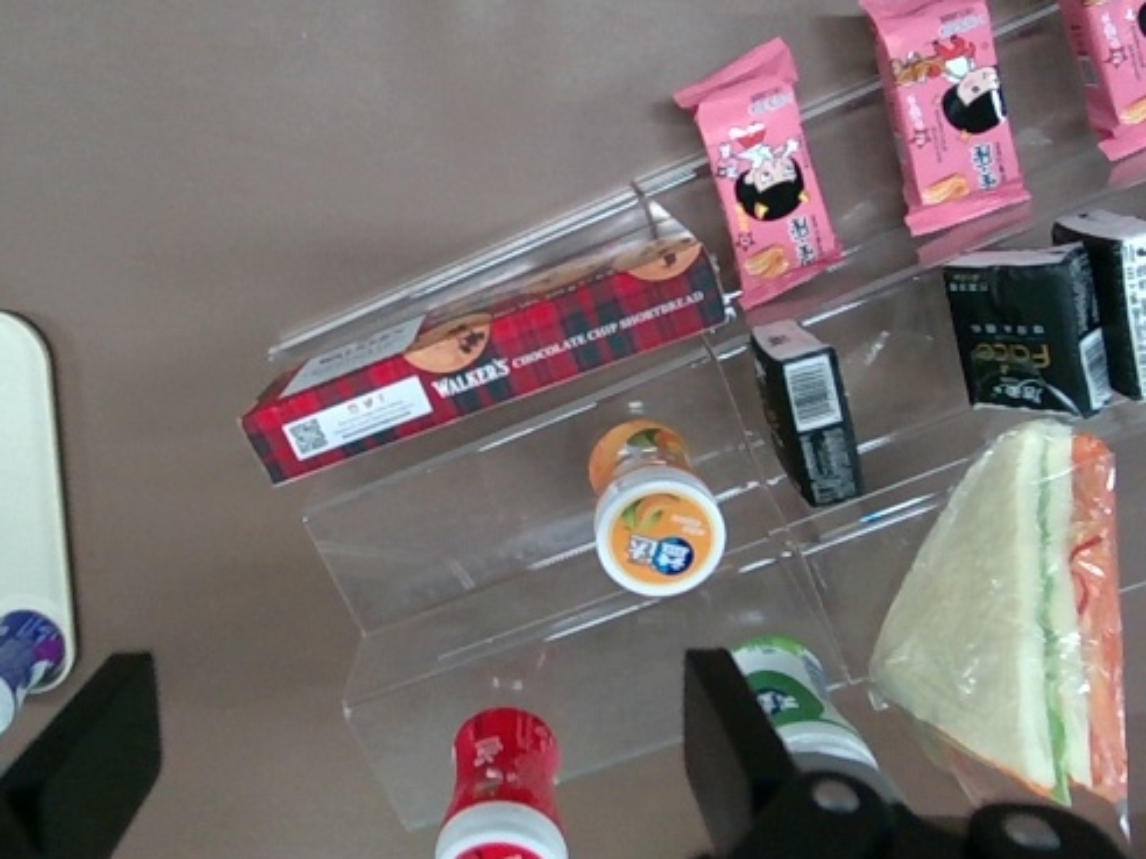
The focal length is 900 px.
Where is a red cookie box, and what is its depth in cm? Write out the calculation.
Pixel: (476, 375)
Endpoints: (249, 437), (709, 271)
Size in pixels = sqrt((709 - 249)**2 + (437 - 271)**2) = 489 px
Actual size ~ 23.6 cm
Distance from the camera = focal length * actual size / size in pixels = 900 * 23.6 / 489 = 43.4 cm
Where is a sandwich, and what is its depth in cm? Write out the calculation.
Pixel: (1023, 606)
Endpoints: (990, 444), (999, 772)
Size in pixels = sqrt((999 - 990)**2 + (772 - 444)**2) = 328 px
Actual size ~ 12.8 cm
Distance from the camera = focal length * actual size / size in pixels = 900 * 12.8 / 328 = 35.1 cm
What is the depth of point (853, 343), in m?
0.521
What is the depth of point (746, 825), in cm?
10.1
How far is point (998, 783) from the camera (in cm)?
31.7
